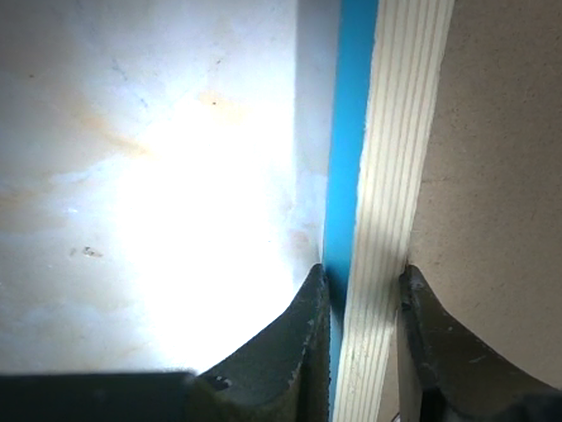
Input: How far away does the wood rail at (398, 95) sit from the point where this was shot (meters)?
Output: about 0.119 m
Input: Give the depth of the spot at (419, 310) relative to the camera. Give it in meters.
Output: about 0.105 m
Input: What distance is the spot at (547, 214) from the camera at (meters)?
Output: about 0.156 m
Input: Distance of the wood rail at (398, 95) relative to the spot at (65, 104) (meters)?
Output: about 0.068 m
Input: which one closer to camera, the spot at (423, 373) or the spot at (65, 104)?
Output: the spot at (423, 373)
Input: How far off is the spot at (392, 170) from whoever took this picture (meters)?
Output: about 0.128 m
